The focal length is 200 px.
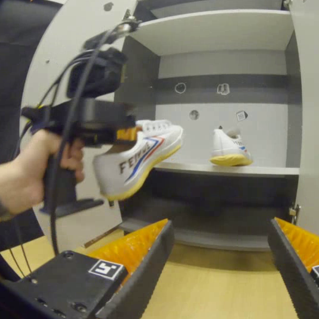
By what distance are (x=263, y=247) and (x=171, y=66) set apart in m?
0.77

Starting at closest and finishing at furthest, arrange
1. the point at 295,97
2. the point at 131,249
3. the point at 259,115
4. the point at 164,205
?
1. the point at 131,249
2. the point at 295,97
3. the point at 259,115
4. the point at 164,205

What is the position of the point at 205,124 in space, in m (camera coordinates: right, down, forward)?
(0.162, -0.142, 0.655)

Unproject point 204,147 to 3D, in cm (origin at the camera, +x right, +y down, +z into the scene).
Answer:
(16.1, -5.0, 66.9)

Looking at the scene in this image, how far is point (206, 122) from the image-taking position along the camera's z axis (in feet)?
2.14

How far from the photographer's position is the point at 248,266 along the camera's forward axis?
0.42 m

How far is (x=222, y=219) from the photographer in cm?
50.5

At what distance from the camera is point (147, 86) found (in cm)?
65.9

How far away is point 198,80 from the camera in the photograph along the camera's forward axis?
64.5 centimetres

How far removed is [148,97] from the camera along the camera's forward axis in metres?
0.68

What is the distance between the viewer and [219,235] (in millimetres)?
429

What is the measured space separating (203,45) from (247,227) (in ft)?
2.30

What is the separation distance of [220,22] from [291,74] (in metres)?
0.29

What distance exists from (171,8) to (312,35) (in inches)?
23.16

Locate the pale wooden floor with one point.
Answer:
[219, 299]

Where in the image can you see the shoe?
(138, 156)

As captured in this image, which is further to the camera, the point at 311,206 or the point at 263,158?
the point at 263,158

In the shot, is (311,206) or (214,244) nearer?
(311,206)

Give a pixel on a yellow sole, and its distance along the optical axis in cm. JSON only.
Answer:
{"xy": [228, 162], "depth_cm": 35.6}

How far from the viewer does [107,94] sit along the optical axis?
478 mm
